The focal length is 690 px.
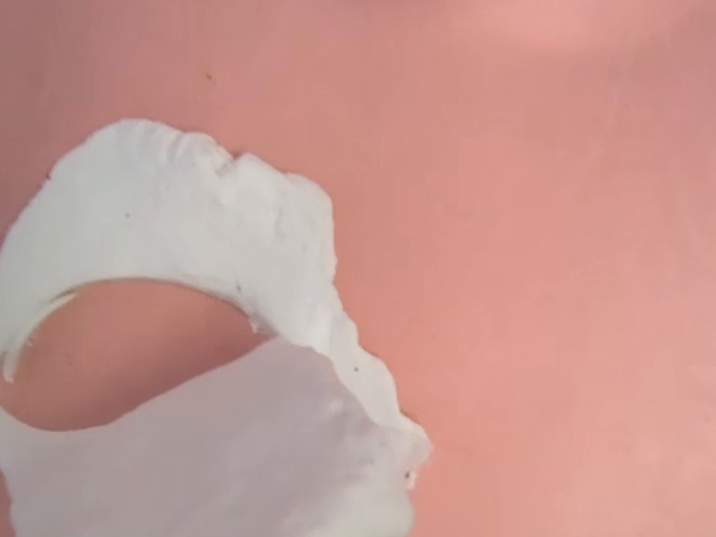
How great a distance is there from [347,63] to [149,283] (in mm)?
72

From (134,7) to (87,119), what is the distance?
0.094 ft

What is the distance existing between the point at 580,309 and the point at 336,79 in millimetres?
79

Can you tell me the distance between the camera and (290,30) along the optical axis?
17.3 centimetres

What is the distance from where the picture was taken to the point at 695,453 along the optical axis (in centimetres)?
17.0

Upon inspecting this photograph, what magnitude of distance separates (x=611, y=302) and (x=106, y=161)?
0.423 ft

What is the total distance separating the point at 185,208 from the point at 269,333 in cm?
3.6

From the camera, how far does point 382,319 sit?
17.2 centimetres

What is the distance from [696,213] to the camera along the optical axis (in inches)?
6.61

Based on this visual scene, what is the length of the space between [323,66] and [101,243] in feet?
0.227

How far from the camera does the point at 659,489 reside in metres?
0.171

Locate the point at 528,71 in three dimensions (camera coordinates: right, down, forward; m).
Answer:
(0.040, -0.042, 0.169)

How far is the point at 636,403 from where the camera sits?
0.558 ft

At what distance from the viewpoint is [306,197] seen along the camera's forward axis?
172 millimetres

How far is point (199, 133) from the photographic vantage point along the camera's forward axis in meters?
0.173

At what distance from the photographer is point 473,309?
17.1 cm

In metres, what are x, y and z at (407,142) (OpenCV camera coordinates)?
(0.011, -0.028, 0.171)

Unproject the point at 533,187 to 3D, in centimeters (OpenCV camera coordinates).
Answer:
(4.2, -1.7, 16.9)
